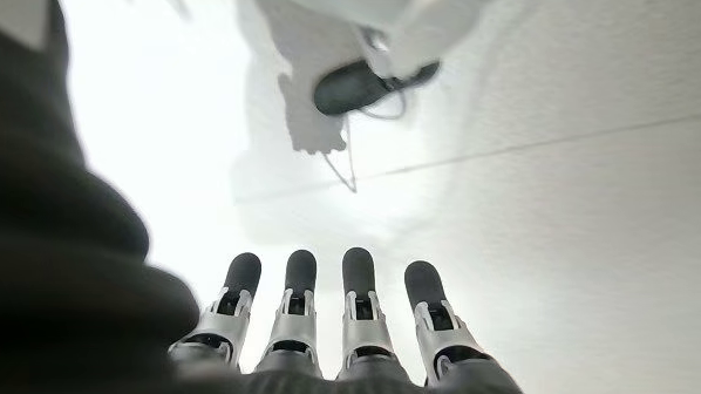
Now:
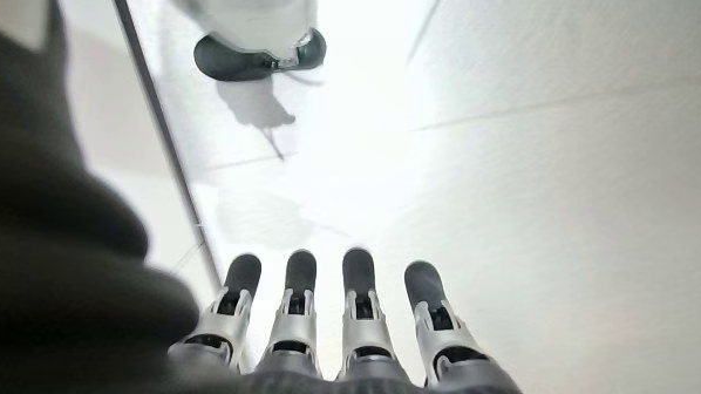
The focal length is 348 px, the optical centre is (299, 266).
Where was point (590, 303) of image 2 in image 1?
[551, 353]
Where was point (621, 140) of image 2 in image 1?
[557, 171]
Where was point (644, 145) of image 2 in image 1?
[585, 175]
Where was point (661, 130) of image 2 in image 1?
[605, 157]
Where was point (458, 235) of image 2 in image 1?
[390, 277]
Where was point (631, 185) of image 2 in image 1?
[577, 220]
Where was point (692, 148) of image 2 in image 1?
[649, 174]
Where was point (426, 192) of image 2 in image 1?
[349, 234]
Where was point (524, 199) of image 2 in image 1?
[455, 239]
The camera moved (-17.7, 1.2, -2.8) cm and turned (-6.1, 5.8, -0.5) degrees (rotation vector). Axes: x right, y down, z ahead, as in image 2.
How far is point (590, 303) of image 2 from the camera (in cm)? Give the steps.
Same point in image 1: (551, 353)
Lens distortion: small
Without the rotation = (551, 353) rotated by (6.1, -5.8, 0.5) degrees = (496, 312)
Shift in x = 496 - 590 = -94 px
Pixels from centre = 496 - 299 = 197 px
Depth = (focal length · move right - pixels from centre · move ahead) / shift = (348 · (-17.7) - 197 · (-2.8)) / (-94) = (-6159.6 - (-551.6)) / (-94) = -5608 / (-94) = 59.7 cm
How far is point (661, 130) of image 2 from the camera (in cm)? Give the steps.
Same point in image 1: (605, 157)
Lens distortion: too large to triangulate
Depth ≈ 49.3 cm
